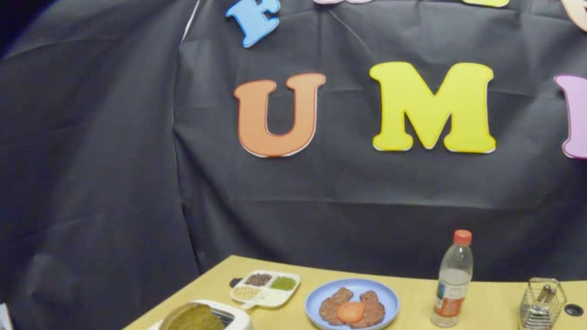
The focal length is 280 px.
Q1. Check whether the blue plate at pixel (x=318, y=318) lies at a greater depth than the spot at (x=241, y=43).
A1. Nope

Q2. Check whether the small white divided tray at pixel (x=266, y=288) lies at a greater depth than the spot at (x=386, y=30).
A2. Nope

Q3. Check whether the spot at (x=274, y=191) lies at a greater depth than the spot at (x=432, y=67).
A3. Yep

